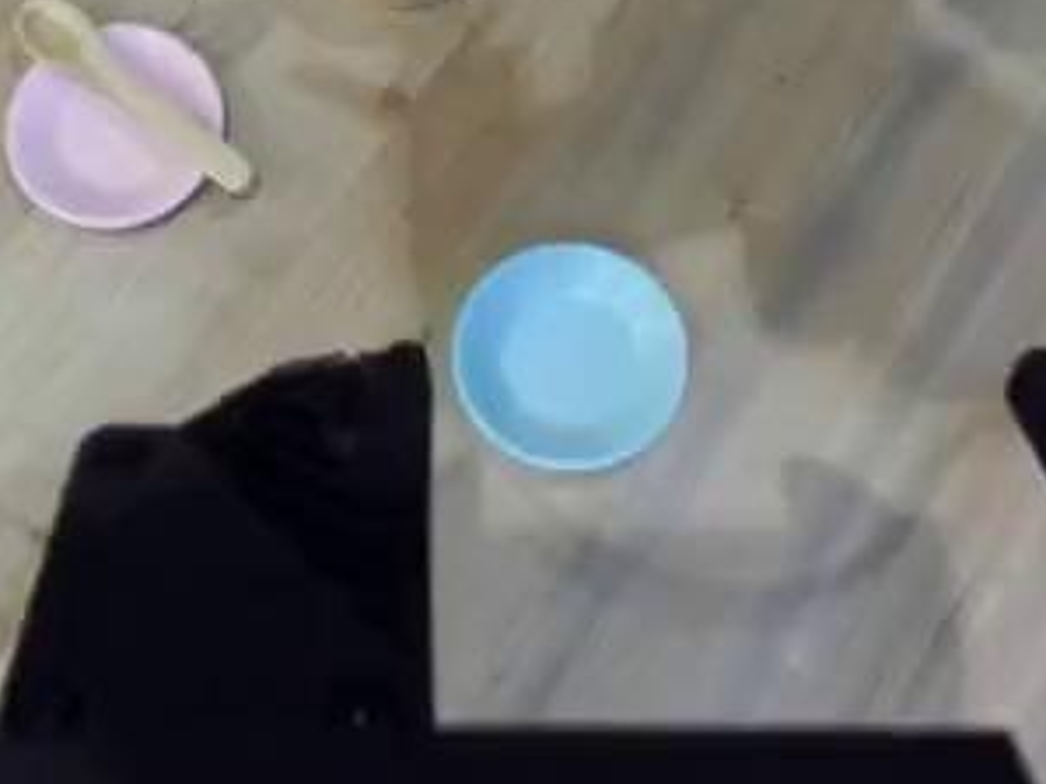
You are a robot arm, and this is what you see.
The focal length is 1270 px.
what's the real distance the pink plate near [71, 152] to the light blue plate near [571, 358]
around 19.7 cm
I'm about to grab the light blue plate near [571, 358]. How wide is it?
around 7.9 cm
